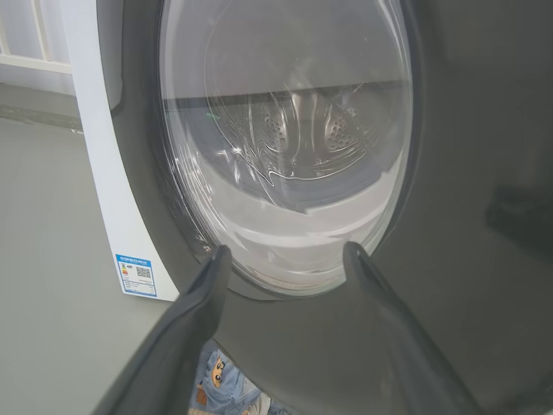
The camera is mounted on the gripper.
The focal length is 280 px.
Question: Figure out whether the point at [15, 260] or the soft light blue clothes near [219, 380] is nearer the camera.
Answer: the soft light blue clothes near [219, 380]

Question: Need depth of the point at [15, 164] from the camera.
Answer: ~0.941m

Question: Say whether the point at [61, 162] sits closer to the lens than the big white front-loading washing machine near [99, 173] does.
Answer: nope

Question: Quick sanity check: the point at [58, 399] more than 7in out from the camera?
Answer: yep

